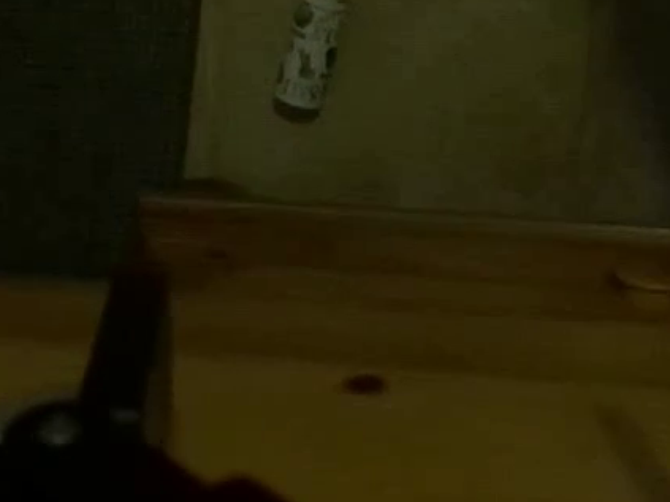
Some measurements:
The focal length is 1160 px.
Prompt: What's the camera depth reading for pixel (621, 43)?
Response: 89.2 cm.

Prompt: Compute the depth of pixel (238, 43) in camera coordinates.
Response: 93.3 cm.

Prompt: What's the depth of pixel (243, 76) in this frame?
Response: 94.1 cm.

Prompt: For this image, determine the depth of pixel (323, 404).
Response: 26.7 cm.

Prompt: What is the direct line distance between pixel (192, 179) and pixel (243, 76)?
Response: 10.0 cm.

